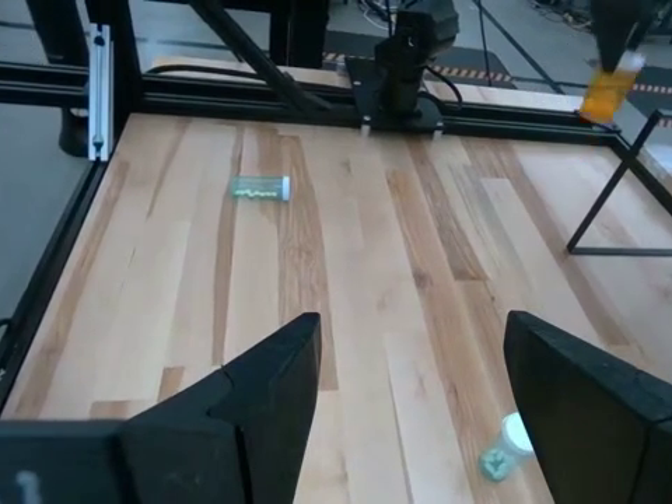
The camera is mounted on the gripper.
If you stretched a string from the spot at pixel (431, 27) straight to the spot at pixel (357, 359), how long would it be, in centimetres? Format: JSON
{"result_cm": 40.6}

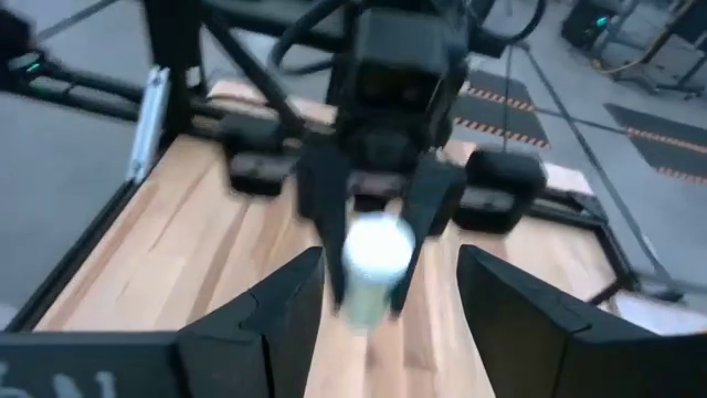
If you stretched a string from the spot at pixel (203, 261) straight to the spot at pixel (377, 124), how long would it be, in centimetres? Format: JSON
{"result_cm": 31.0}

